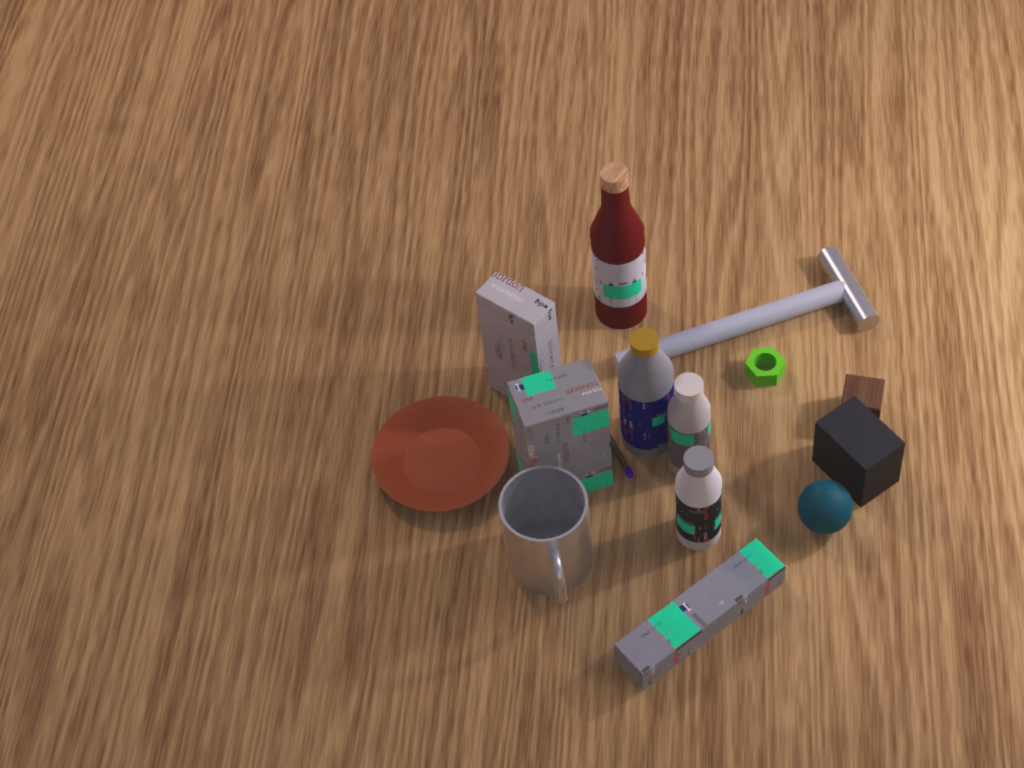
Query: What distance is the box at (516, 331) from the camera at? Reply in plain English.
Result: The box at (516, 331) sits 6.2ft from the camera.
Query: The mug at (544, 516) — depth? Reply in plain English.
Result: The distance between the lens and the mug at (544, 516) is 6.2ft.
Query: distance from camera to the hammer at (780, 310)? Reply in plain English.
Result: The hammer at (780, 310) has a depth from the camera of 6.6ft.
Query: Of the point at (421, 33) and the point at (163, 609), which one is farther from the camera? Reply in plain English.
Result: Of the point at (163, 609) and the point at (421, 33), the one with the larger depth is the point at (421, 33).
Query: How far into the scene is the point at (700, 337), counting from the camera? Reply in plain English.
Result: Along the camera's viewing axis, the point at (700, 337) is 6.6ft out.
Query: i need the depth for the point at (749, 329)
Reply in plain English.
Result: Relative to the camera, the point at (749, 329) sits at a depth of 6.6ft.
Query: In this picture, how far from the camera is the point at (971, 326)? Reply in plain English.
Result: The depth of the point at (971, 326) is 6.6ft.
